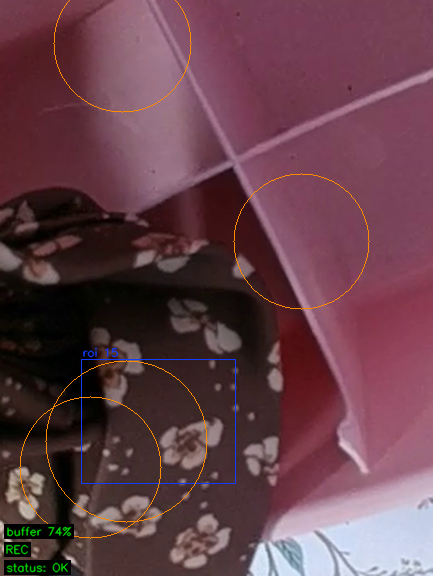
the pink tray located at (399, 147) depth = 14.8 cm
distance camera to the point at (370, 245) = 16.0 cm
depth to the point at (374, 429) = 10.8 cm
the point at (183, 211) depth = 16.7 cm
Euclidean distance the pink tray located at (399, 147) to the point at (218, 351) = 9.0 cm
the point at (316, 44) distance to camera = 14.4 cm
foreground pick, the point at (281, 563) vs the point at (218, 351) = the point at (218, 351)
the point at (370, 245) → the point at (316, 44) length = 6.0 cm
